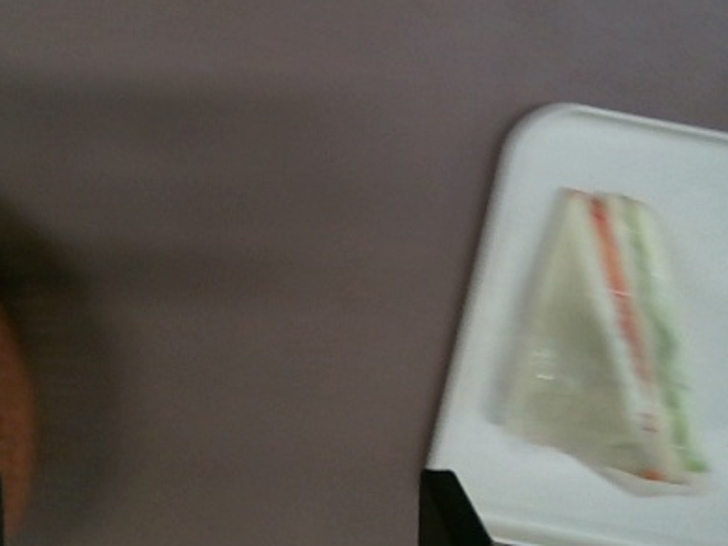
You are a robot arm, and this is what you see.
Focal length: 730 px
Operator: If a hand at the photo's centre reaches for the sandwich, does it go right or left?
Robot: right
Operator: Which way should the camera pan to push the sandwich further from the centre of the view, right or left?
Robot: left
